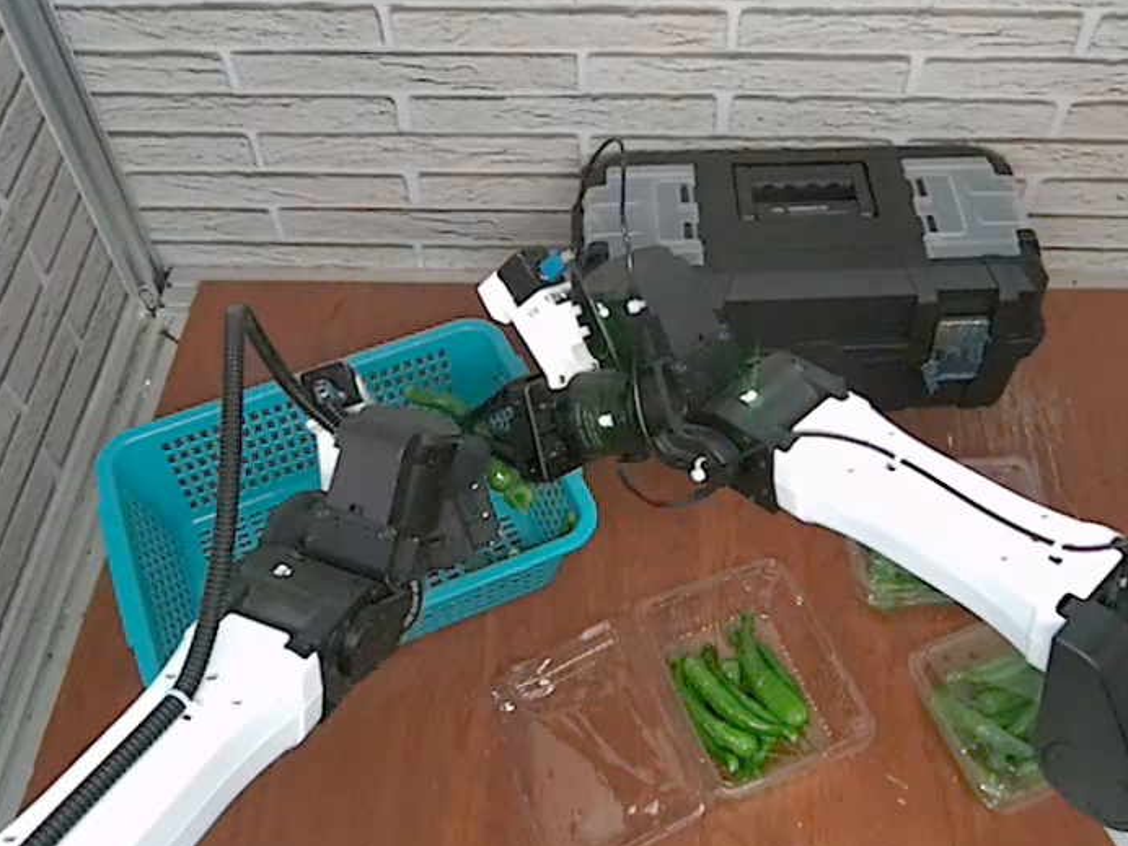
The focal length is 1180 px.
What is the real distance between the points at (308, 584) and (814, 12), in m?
0.700
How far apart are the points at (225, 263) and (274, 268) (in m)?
0.055
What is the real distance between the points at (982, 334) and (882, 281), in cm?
10.5
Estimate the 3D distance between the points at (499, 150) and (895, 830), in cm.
71.1
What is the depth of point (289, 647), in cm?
55.2
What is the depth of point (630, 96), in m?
1.111
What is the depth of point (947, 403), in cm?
111.7
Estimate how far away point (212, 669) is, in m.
0.535
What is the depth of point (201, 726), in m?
0.511
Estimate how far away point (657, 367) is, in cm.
68.6
